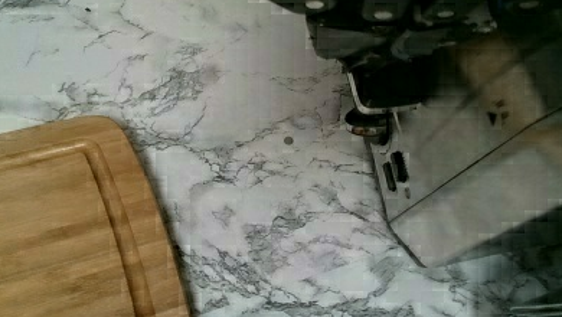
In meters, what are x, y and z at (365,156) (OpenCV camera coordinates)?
(0.056, -0.001, 0.293)

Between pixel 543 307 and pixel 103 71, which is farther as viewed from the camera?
pixel 103 71

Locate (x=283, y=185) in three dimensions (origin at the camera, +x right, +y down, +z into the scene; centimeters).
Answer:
(0.1, 1.7, 28.2)

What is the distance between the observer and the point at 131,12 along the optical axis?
0.32m

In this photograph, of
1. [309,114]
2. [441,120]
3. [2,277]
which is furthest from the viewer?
[309,114]

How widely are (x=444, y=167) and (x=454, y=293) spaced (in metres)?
0.12

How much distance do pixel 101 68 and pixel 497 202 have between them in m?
0.26

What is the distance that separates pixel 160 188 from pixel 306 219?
92mm

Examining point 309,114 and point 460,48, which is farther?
point 309,114

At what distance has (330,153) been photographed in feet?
0.96

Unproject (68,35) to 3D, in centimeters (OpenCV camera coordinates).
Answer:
(-14.8, -8.6, 31.1)

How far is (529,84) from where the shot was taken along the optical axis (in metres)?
0.14

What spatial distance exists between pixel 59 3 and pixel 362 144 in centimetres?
23.8

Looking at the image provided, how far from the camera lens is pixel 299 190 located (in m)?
0.28

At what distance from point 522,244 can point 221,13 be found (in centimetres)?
25.2

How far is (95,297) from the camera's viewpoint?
233 millimetres

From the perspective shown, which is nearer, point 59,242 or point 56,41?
point 59,242

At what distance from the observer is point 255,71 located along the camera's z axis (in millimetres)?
311

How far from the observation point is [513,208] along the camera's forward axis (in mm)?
158

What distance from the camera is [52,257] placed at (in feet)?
0.78

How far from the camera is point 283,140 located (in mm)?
293

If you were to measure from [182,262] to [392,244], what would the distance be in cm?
12.6

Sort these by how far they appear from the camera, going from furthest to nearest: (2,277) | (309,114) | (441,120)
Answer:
(309,114), (2,277), (441,120)
